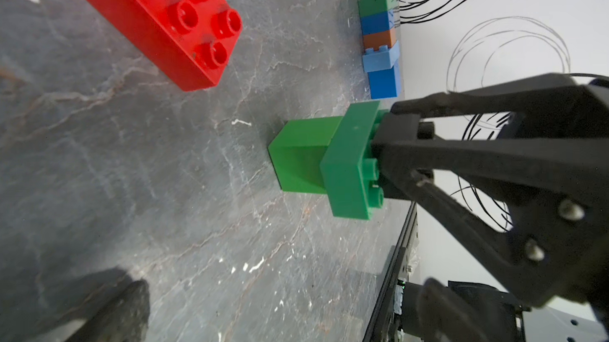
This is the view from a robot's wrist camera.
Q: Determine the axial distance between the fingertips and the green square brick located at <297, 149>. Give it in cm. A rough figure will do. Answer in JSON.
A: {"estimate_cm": 7}
